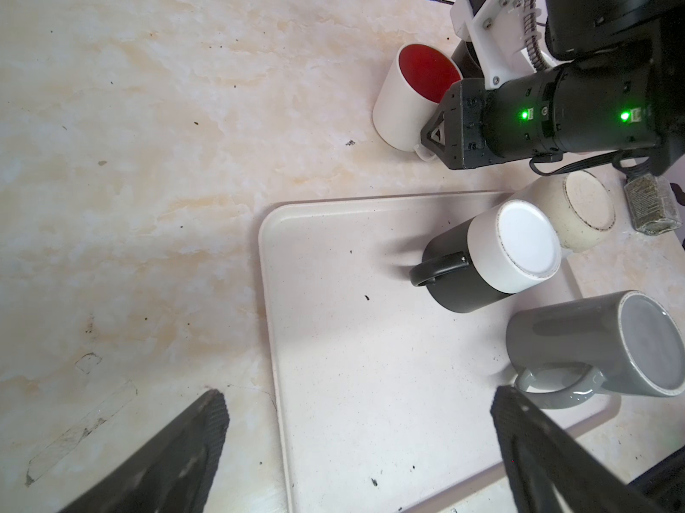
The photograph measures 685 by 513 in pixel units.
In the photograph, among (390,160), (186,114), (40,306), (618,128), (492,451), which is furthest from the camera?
(390,160)

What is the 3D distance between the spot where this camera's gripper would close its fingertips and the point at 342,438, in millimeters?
178

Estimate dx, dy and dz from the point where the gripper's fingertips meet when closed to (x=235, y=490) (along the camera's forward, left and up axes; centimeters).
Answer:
(12.7, 8.2, -11.3)

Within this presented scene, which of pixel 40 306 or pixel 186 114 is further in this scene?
pixel 186 114

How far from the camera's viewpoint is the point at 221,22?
34.9 centimetres

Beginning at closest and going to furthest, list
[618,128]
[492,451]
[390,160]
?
[618,128] < [492,451] < [390,160]

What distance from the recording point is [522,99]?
0.198 meters

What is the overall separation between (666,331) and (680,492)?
0.747 feet

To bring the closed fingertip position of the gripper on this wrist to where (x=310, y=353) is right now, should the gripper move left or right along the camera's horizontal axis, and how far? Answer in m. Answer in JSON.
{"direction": "left", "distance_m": 0.032}

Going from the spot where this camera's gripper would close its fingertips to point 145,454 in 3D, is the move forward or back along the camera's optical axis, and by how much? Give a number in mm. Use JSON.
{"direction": "back", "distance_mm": 23}

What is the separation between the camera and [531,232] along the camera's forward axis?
0.776 feet

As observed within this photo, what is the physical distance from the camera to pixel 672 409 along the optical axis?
352 millimetres

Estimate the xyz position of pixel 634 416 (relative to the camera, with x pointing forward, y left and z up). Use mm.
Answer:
(334, -353, -181)

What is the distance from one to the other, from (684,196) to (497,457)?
0.616 meters

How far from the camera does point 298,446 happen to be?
0.779 feet

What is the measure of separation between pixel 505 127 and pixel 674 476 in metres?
0.425

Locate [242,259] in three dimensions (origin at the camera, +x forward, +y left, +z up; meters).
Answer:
(0.272, 0.092, -0.002)

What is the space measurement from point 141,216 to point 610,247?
1.976 ft

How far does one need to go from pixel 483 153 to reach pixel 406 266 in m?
0.130

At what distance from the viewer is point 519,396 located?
0.280ft

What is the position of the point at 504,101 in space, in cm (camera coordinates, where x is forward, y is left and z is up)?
(21.0, -12.6, 11.2)

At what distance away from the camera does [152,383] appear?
0.229 metres

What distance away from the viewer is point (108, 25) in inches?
12.18

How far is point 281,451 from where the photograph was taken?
0.236 meters

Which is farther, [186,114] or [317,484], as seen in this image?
[186,114]

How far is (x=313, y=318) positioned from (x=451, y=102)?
21.4 centimetres

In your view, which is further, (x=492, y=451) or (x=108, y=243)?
(x=492, y=451)
